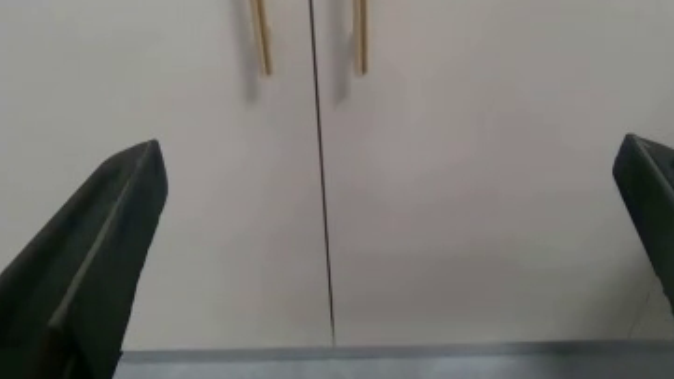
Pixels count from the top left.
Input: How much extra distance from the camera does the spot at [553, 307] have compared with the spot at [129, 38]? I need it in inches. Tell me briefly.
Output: Just about 11.1 inches.
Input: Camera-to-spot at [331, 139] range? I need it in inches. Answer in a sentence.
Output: It's about 23.8 inches away.
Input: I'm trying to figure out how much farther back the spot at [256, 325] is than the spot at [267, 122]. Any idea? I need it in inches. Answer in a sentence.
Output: Depth difference is 9.0 inches.
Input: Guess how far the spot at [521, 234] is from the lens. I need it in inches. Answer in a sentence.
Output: I'd estimate 27.7 inches.
